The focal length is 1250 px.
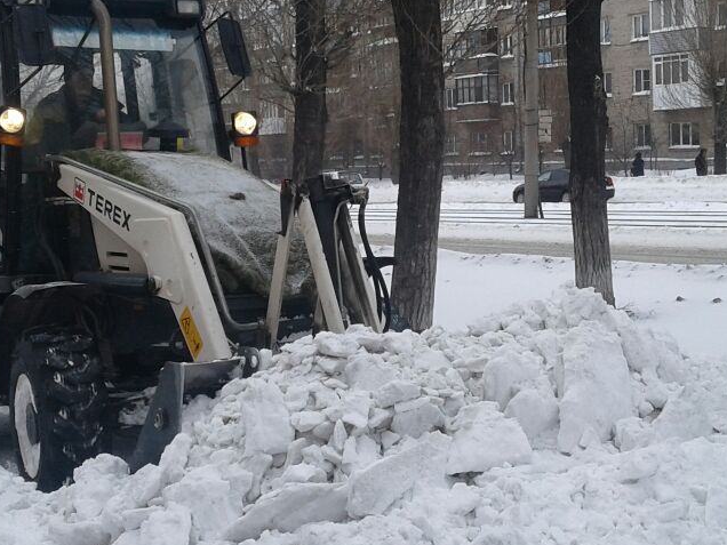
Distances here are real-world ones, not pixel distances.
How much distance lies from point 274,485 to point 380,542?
2.27ft

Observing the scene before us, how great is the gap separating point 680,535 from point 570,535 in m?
0.43

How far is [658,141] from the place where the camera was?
55072 millimetres

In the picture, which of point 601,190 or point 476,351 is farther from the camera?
point 601,190

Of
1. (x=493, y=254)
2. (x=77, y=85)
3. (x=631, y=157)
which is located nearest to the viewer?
(x=77, y=85)

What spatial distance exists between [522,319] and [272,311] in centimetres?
137

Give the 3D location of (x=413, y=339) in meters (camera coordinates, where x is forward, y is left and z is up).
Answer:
(5.84, -0.23, -0.31)

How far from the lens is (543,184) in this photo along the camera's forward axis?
3877 cm

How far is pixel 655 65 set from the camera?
53.5 meters

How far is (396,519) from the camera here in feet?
15.2

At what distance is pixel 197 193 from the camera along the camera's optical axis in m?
6.50

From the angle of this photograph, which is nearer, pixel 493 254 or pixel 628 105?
pixel 493 254

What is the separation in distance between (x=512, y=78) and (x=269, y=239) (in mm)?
54512

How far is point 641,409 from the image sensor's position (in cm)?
575

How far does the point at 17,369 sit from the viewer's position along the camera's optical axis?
6741 mm

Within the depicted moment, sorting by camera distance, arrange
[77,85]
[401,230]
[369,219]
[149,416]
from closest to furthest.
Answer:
[149,416]
[77,85]
[401,230]
[369,219]

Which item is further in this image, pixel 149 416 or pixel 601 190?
pixel 601 190

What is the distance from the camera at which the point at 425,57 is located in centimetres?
999

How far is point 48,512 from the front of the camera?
18.3 ft

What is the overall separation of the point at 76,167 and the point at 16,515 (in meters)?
2.09

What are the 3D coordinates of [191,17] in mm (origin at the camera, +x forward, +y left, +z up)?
(7627, 1063, 1576)

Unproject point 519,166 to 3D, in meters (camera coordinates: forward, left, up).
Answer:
(57.80, -7.23, 4.94)

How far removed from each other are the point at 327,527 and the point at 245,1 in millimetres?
11548
